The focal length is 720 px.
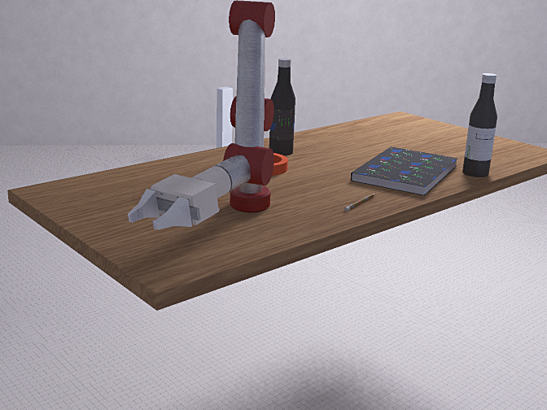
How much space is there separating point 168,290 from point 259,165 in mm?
241

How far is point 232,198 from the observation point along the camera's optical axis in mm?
1403

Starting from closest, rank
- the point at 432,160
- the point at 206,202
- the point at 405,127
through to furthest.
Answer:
the point at 206,202, the point at 432,160, the point at 405,127

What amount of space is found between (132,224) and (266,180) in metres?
0.307

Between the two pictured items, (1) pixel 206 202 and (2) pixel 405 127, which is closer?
(1) pixel 206 202

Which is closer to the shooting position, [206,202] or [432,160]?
[206,202]

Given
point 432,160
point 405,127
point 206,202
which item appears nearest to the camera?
point 206,202

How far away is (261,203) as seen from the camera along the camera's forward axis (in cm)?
139.5

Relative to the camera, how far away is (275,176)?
1611 millimetres

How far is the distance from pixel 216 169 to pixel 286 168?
0.553m

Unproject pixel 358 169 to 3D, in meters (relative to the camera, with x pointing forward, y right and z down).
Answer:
(1.611, 0.191, -0.079)

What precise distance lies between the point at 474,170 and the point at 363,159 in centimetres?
26.5

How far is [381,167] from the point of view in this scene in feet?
5.340

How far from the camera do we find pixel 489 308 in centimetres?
254.7

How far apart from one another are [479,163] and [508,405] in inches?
30.82

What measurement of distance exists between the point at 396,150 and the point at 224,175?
77.0 cm

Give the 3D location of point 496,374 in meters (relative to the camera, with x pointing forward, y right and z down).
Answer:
(2.164, 0.671, 0.510)

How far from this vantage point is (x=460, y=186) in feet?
5.206

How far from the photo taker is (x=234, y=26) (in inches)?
50.23

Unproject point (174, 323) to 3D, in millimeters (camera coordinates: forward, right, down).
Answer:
(2372, -328, 393)

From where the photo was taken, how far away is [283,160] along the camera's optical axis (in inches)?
64.62

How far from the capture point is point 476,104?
162.0 centimetres
